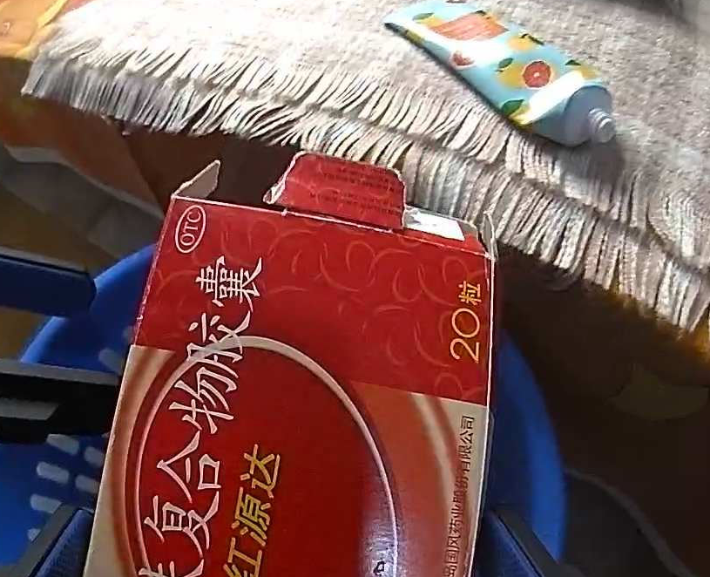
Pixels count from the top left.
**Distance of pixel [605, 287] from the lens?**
14.3 centimetres.

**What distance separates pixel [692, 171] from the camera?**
15.5 centimetres.

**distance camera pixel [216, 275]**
10.9 centimetres.

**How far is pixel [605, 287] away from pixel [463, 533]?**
8.5 centimetres.

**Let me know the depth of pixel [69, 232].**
62.1 centimetres.

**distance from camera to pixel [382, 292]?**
11.4 centimetres.

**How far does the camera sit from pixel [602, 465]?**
23.0 centimetres.

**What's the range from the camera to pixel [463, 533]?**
9.5 centimetres.

